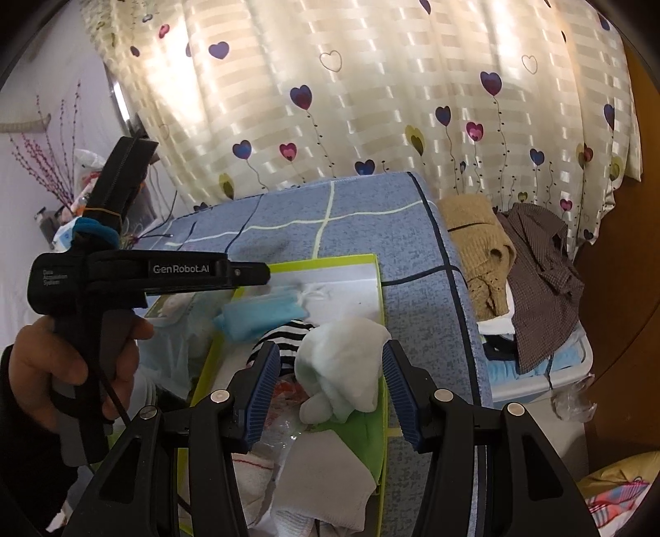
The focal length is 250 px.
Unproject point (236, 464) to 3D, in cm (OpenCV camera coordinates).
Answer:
(-5.8, 11.5, 12.0)

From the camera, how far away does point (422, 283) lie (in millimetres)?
247

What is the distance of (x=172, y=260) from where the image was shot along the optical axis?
0.112 m

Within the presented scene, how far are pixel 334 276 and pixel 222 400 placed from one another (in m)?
0.218

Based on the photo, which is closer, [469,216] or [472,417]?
[472,417]

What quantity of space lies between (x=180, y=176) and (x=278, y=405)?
648 millimetres

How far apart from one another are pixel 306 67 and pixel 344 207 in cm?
34.3

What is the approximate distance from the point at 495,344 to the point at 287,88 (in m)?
0.744

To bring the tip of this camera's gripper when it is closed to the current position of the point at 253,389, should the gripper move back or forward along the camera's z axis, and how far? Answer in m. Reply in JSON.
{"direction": "back", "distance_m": 0.048}

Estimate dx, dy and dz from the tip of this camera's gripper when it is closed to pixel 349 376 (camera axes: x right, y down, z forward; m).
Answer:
(0.011, 0.021, 0.017)

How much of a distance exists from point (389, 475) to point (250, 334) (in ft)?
0.507

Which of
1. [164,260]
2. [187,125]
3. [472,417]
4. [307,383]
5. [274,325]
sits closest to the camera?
[472,417]

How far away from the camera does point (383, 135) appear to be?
1.645ft

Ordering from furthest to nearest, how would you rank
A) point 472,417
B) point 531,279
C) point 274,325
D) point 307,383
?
point 531,279 > point 274,325 > point 307,383 > point 472,417

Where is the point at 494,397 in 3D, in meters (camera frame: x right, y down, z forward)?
(0.365, 0.259, 0.429)

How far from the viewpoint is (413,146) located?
1.687ft

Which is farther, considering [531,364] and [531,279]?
[531,279]

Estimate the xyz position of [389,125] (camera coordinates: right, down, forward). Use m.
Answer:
(0.136, -0.350, 0.485)

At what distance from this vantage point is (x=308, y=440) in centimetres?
13.3

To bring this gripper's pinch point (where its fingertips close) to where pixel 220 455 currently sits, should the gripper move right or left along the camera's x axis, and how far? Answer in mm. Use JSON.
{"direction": "left", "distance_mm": 30}

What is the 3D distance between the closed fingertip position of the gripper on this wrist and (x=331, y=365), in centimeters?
2.7

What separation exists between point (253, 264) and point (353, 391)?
0.120 meters

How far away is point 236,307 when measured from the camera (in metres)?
0.206

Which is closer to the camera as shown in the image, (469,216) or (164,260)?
(164,260)

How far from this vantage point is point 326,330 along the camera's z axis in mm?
177

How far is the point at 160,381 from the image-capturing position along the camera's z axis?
0.190 m

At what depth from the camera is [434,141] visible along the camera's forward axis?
1.522 feet
